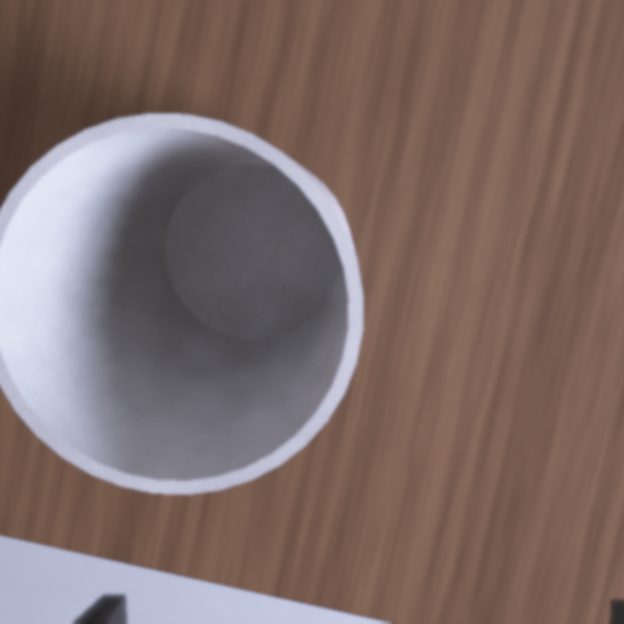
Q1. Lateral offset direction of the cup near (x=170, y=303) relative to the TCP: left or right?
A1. left

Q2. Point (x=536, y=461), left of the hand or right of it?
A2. right

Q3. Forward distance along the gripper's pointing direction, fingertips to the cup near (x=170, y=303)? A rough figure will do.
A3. approx. 0.16 meters

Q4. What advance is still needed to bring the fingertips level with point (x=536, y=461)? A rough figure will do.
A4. approx. 0.17 meters

